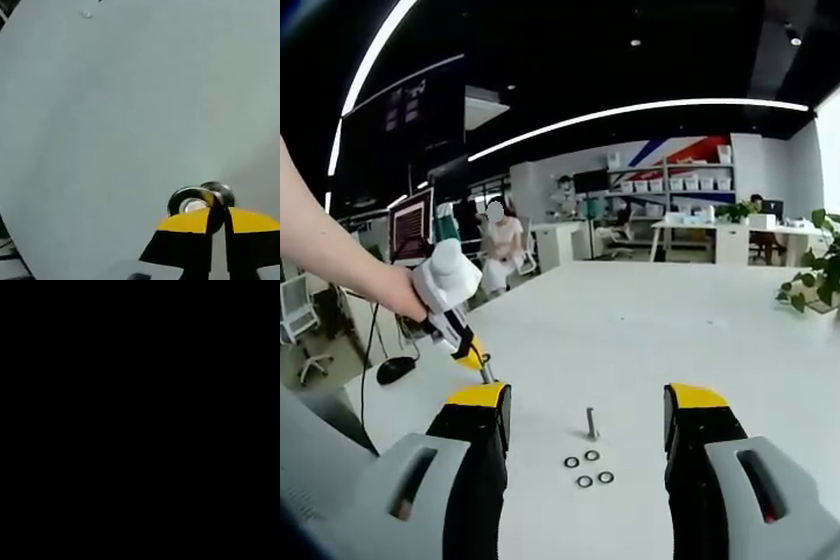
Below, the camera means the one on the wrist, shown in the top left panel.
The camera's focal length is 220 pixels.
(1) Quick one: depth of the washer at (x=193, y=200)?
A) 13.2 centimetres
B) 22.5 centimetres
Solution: A) 13.2 centimetres
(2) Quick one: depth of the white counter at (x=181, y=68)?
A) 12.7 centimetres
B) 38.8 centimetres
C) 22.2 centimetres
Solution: C) 22.2 centimetres
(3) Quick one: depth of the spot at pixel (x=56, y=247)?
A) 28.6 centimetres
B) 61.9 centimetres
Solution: A) 28.6 centimetres
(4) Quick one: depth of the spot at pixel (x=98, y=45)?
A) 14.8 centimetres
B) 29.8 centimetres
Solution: B) 29.8 centimetres
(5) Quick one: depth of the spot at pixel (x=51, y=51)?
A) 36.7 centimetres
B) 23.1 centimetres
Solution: A) 36.7 centimetres
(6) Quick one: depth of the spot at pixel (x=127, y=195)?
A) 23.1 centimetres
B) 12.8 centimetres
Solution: A) 23.1 centimetres
